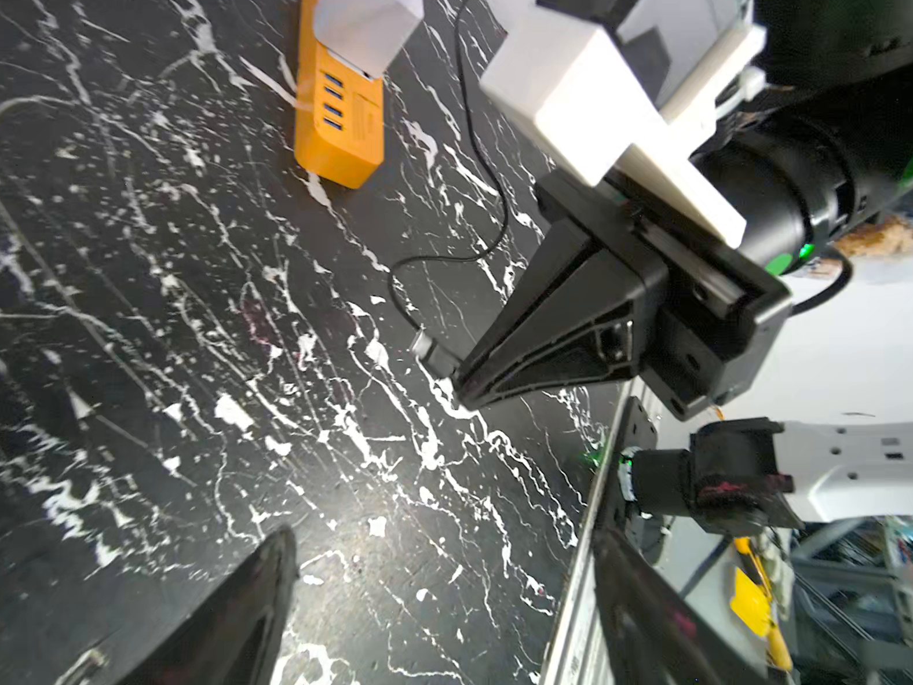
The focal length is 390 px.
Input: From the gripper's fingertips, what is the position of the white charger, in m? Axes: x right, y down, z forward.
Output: (-0.047, -0.225, 0.145)
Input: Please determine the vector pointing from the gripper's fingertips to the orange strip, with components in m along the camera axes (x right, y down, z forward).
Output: (-0.067, -0.167, 0.146)
